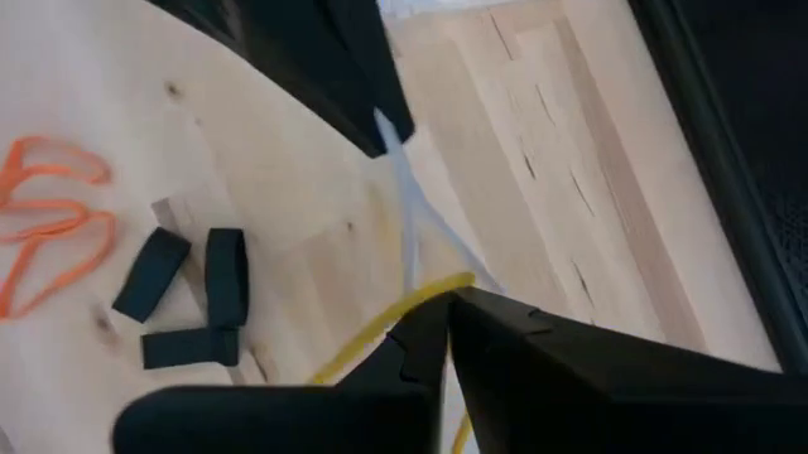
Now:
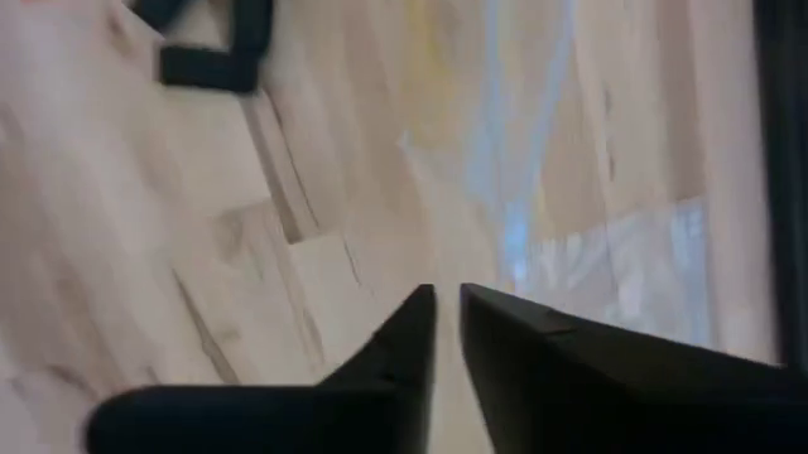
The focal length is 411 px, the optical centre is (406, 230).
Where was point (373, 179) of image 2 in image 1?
hidden
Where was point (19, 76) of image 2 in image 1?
[10, 387]
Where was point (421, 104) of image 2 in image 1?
hidden
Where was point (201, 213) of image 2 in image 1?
out of view
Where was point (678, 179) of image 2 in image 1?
[673, 342]
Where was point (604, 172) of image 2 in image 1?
hidden
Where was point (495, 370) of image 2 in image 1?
on the gripper
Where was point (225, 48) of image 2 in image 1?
[205, 317]
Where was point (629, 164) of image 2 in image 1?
hidden
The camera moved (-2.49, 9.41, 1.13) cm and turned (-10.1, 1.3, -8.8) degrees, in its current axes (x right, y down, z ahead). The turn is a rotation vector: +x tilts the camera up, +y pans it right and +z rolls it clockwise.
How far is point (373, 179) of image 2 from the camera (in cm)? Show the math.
Match in image 1: hidden, so can't triangulate
Depth ~ 26.1 cm
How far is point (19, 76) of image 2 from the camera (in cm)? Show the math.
Match in image 1: (10, 387)
Lens distortion: small
Without the rotation = (10, 387) rotated by (10.1, -1.3, 8.8) degrees = (-7, 250)
Disparity in y = 250 - 76 = 174 px
Pixels from centre = 250 - 230 = 20 px
Depth = (focal length * move down - pixels from centre * move ahead) / disparity = (411 * 9.41 - 20 * 1.13) / 174 = (3867.51 - 22.6) / 174 = 3844.91 / 174 = 22.1 cm
